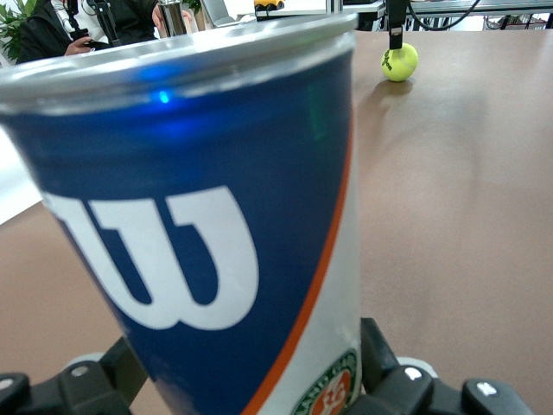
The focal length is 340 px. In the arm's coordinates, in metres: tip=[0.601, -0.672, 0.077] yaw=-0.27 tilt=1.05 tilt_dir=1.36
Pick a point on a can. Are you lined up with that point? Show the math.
Can: pixel (188, 159)
Where the gripper would land if lowered vertically: (276, 410)
Offset right in the image ≈ 0.006 m, ignoring height (the point only appears left of the landing spot because of the viewpoint)
Offset up in the image ≈ -0.042 m, ignoring height (the point only appears above the landing spot because of the viewpoint)
Image right, in the arm's axes = (cos(yaw), sin(yaw)) = (cos(-0.27), sin(-0.27)) = (0.964, -0.267)
Image up, in the arm's axes = (-sin(yaw), cos(yaw)) = (0.267, 0.964)
Move = offset right × image right + offset up × image up = 0.006 × (0.964, -0.267) + (-0.042) × (0.267, 0.964) = (-0.005, -0.042) m
Target = tip + move = (0.601, -0.672) + (-0.005, -0.042) = (0.596, -0.714) m
Distance to move = √((-0.005)² + (-0.042)²) = 0.042 m
Lined up (within 0.02 m)? 0.042 ≥ 0.02, so no
